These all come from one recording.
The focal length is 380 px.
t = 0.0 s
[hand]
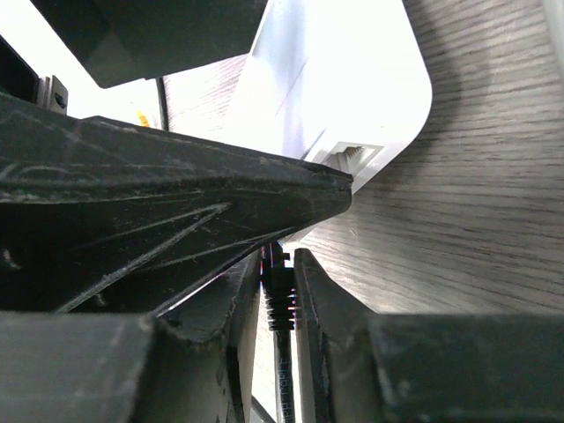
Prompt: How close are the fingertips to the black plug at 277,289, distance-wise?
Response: ~24 millimetres

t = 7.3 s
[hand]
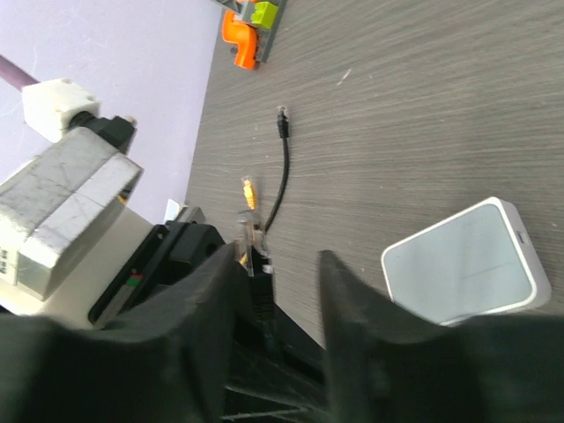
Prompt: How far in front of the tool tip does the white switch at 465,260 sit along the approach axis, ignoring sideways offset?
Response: ~54 millimetres

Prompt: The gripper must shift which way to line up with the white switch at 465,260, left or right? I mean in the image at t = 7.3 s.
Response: right

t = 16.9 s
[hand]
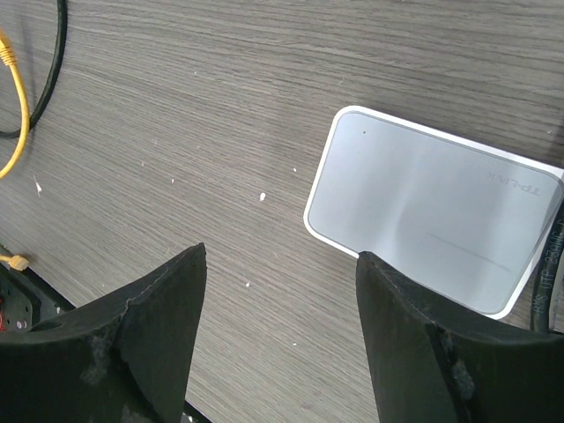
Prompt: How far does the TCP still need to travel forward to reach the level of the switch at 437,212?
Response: ~25 millimetres

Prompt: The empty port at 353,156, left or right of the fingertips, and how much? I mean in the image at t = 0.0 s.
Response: right 21 millimetres

